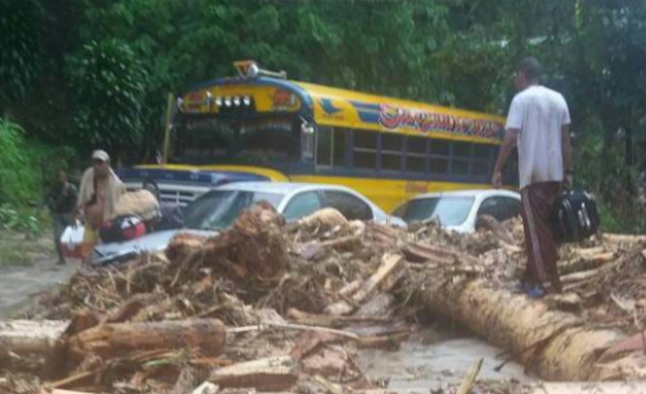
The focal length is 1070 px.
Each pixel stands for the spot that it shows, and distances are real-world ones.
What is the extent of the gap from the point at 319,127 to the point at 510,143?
27.0 feet

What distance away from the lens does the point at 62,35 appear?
25.2 meters

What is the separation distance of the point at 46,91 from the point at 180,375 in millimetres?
20725

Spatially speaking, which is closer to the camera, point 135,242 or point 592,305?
point 592,305

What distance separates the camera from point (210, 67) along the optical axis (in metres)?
20.9

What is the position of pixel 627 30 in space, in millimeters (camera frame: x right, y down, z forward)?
(5531, -3026, 19494)

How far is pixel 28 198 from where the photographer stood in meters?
19.8

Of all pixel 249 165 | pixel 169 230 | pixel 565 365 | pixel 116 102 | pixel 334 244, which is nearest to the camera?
pixel 565 365

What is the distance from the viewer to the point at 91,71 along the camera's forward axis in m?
21.7

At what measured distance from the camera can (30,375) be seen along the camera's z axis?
217 inches

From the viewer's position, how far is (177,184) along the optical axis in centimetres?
1459

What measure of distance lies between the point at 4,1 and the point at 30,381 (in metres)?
19.6

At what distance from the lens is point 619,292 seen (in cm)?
739

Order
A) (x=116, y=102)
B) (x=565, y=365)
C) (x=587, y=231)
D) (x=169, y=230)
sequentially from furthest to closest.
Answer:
(x=116, y=102), (x=169, y=230), (x=587, y=231), (x=565, y=365)

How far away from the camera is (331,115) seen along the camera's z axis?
16272 mm

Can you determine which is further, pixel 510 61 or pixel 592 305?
pixel 510 61

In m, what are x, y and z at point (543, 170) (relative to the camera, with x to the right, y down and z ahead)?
(1.59, -0.19, 7.72)

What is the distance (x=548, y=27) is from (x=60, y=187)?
10129mm

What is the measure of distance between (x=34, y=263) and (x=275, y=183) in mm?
4983

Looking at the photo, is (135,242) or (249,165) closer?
(135,242)

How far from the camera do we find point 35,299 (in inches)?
382

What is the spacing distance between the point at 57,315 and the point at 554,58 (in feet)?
49.1

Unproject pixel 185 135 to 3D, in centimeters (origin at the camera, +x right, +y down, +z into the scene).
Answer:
(-217, -97, 1702)
